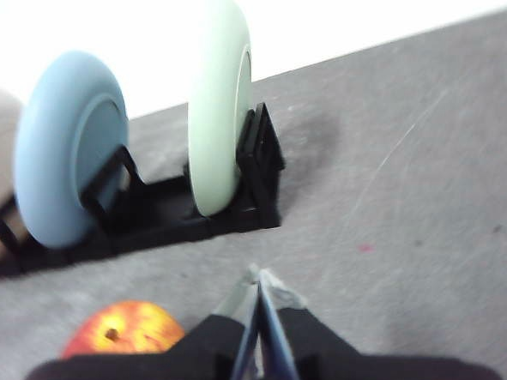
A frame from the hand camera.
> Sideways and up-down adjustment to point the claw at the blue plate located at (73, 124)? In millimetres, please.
Left by 160 mm; up by 15 mm
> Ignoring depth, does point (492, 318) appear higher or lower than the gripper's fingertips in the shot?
Lower
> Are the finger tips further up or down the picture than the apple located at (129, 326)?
Up
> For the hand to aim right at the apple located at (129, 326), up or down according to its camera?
Down
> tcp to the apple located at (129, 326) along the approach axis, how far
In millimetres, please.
About 68 mm
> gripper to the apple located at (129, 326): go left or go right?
Left
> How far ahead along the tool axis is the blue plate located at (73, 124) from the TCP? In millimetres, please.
About 223 mm
